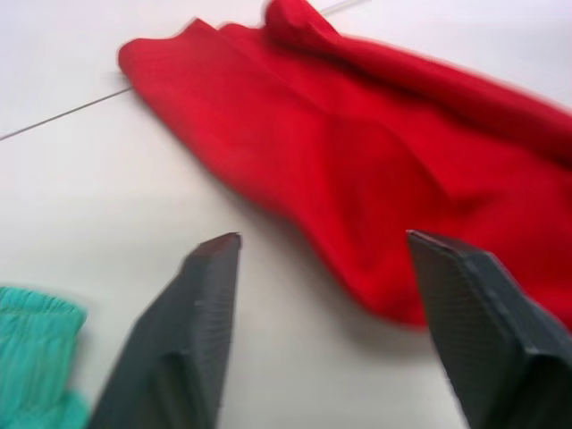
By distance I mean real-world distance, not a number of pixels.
The straight-line distance between the spot at pixel (469, 264) and the spot at pixel (507, 145) is 5 in.
Measured in 3D, the distance from the spot at pixel (222, 221) to the spot at pixel (460, 307) is 4 in.
The spot at pixel (326, 155) lies at roughly 6 in from the camera.
